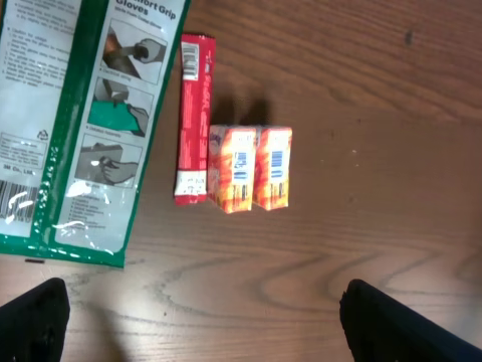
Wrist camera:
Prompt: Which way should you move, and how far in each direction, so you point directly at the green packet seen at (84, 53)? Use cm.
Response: Left: 9.4 cm; up: 5.0 cm.

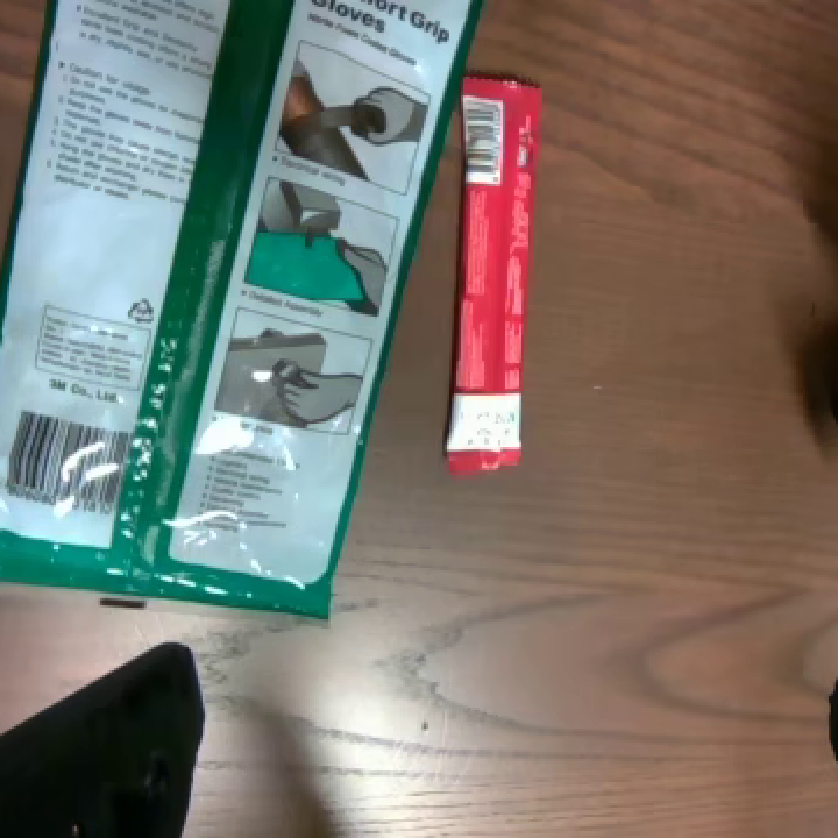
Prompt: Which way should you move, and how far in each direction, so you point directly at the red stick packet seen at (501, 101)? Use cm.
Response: Left: 0.4 cm; up: 5.5 cm.

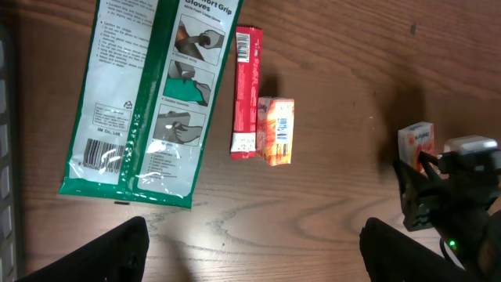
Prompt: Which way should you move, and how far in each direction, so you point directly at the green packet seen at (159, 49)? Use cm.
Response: Left: 9.6 cm; up: 4.2 cm.

